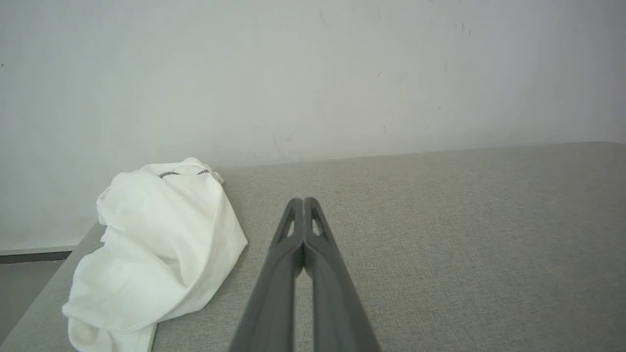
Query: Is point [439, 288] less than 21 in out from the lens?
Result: Yes.
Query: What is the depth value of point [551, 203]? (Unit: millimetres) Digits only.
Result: 308
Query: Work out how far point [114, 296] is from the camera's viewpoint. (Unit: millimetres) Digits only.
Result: 237
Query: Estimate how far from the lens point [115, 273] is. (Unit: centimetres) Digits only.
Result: 25.5
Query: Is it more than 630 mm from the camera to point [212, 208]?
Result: No.
